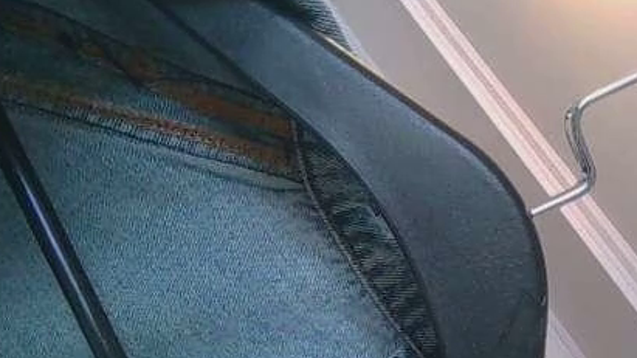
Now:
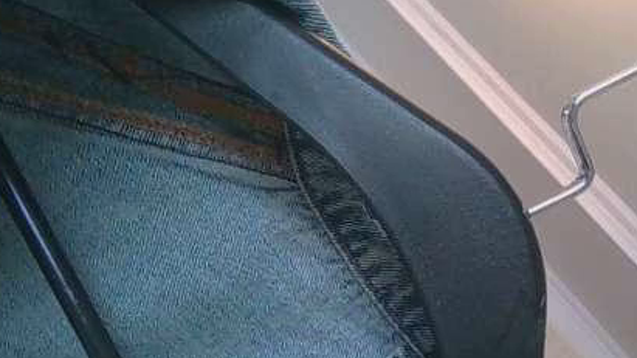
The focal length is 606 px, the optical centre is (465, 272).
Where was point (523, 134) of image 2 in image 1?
[528, 156]
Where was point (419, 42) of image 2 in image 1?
[434, 55]
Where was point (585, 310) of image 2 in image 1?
[570, 339]
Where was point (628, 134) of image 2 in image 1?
[633, 167]
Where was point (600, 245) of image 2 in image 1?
[593, 275]
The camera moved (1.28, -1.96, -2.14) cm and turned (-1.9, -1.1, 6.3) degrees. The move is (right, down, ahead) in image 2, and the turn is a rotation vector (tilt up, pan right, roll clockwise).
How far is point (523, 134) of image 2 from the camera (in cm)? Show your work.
In image 1: (528, 156)
Lens distortion: small
Corrected for the turn = (528, 156) rotated by (1.9, 1.1, -6.3) degrees = (526, 128)
Shift in y = 128 - 134 = -6 px, too small to triangulate
Depth by eye ≈ 289.7 cm
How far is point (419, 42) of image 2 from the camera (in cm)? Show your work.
In image 1: (434, 55)
Lens distortion: small
Corrected for the turn = (434, 55) rotated by (1.9, 1.1, -6.3) degrees = (420, 37)
Shift in y = 37 - 42 = -5 px, too small to triangulate
Depth by eye ≈ 314.5 cm
